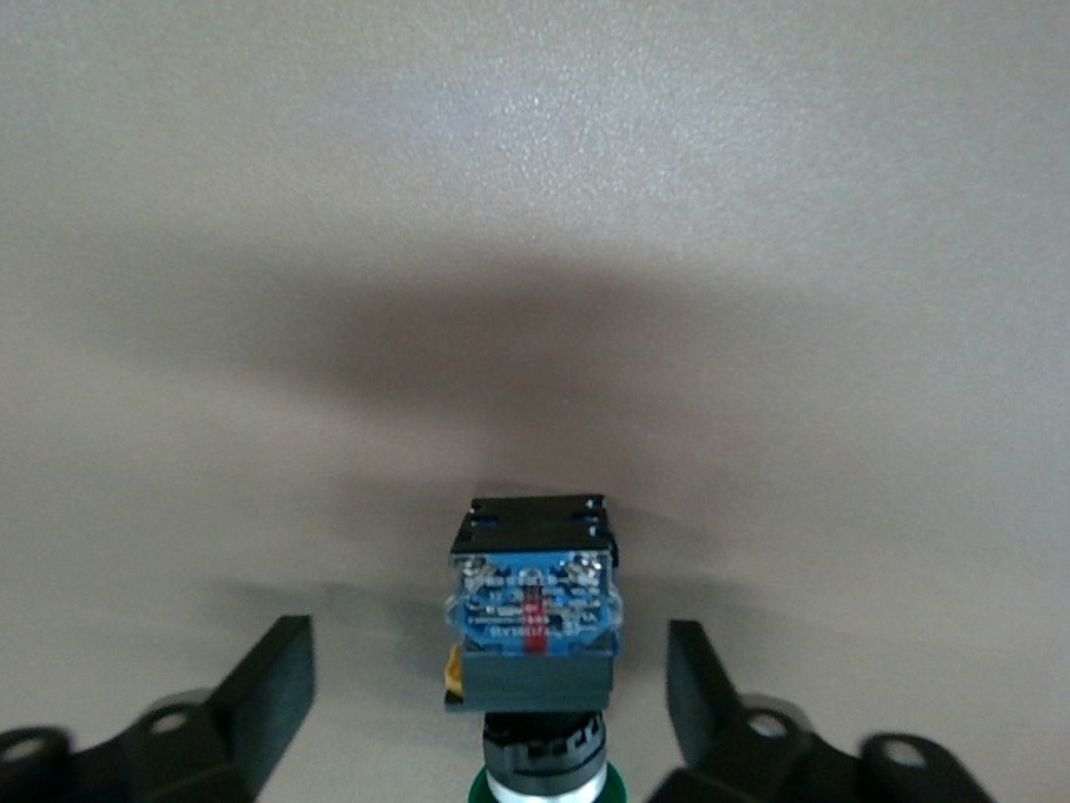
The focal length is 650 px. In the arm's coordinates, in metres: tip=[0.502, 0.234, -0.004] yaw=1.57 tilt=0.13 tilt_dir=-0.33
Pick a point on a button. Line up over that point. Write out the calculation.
Button: pixel (530, 619)
Going straight down, the gripper lands at: (496, 639)
Offset right in the image: about 0.010 m
Offset up in the image: about 0.022 m
Image right, in the arm's axes = (cos(yaw), sin(yaw)) = (cos(1.57), sin(1.57)) = (0.001, 1.000)
Image up, in the arm's axes = (-sin(yaw), cos(yaw)) = (-1.000, 0.001)
Move = offset right * image right + offset up * image up = 0.010 * (0.001, 1.000) + 0.022 * (-1.000, 0.001) = (-0.022, 0.010) m
Goal = tip + move = (0.502, 0.234) + (-0.022, 0.010) = (0.480, 0.244) m
Length of the move = sqrt((-0.022)^2 + 0.010^2) = 0.024 m
Lined up already (within 0.02 m)? 0.024 >= 0.02, so no
